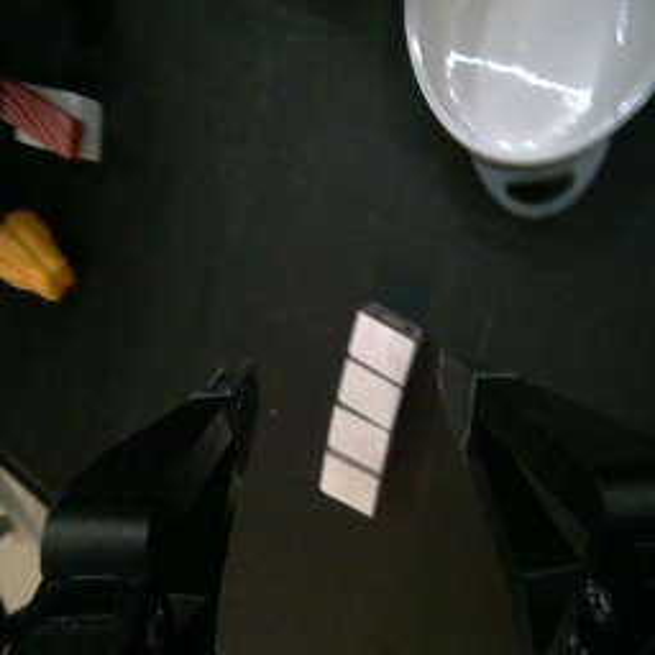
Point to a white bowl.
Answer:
[525,80]

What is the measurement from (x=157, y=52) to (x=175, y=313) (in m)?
0.153

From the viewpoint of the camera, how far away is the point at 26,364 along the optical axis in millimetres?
410

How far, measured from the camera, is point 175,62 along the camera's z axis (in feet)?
0.997

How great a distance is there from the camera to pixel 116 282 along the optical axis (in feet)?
1.148

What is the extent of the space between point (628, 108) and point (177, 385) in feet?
1.045

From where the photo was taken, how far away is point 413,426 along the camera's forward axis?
0.875 feet

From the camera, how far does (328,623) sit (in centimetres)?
30.7

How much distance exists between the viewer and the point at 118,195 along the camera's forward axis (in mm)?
339

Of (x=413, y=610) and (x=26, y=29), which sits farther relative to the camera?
(x=26, y=29)

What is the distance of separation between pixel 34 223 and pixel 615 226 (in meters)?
0.424

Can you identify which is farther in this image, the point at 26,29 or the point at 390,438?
the point at 26,29

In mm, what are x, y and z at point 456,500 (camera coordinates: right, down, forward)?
(83, 86, 261)

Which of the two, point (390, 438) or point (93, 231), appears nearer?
point (390, 438)

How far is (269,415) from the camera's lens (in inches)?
12.06

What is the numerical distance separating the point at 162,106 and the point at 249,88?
8.0 cm

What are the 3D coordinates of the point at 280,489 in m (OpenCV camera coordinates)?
(-0.038, 0.095, 0.311)

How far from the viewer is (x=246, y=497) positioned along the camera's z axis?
1.063 ft
